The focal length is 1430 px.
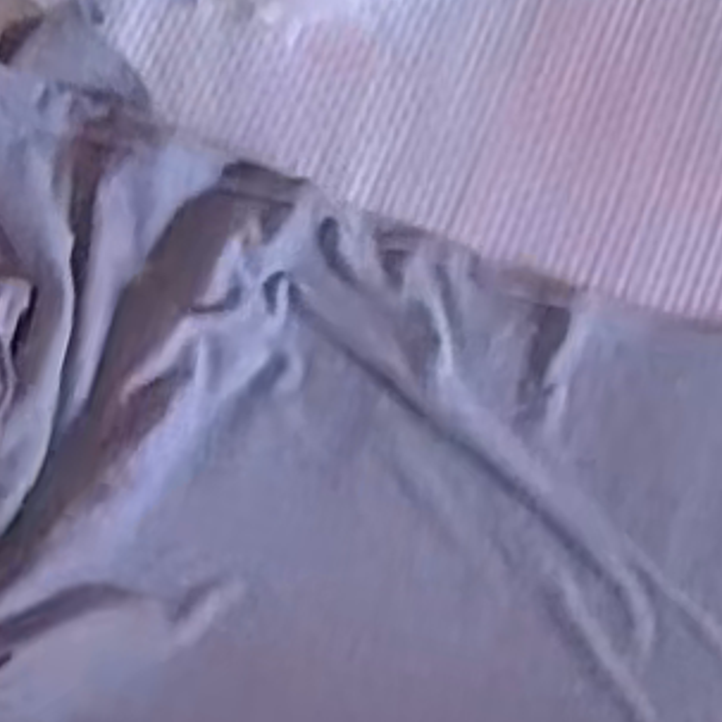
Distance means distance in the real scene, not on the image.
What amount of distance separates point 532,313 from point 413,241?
8.4 cm

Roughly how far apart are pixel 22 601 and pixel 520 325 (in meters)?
0.325

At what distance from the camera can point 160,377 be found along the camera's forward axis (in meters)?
0.829

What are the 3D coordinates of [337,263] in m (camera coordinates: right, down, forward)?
(-0.015, -0.059, 0.859)

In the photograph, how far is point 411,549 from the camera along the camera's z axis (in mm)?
826

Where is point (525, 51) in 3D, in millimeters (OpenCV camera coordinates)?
(106, -200, 910)

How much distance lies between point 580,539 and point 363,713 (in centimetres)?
15.8

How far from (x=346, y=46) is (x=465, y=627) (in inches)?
14.32

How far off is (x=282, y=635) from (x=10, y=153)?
334 millimetres

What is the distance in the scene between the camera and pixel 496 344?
85.1 centimetres

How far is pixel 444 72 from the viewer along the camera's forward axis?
35.47 inches

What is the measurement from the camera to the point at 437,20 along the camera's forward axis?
90.6 centimetres

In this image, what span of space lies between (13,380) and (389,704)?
26.8cm

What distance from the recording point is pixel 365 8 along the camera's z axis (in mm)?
876

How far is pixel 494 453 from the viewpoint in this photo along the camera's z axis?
84.2cm

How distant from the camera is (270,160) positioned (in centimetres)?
87.8

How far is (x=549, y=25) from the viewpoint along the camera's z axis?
0.913m

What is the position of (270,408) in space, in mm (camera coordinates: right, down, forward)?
(-54, 27, 845)
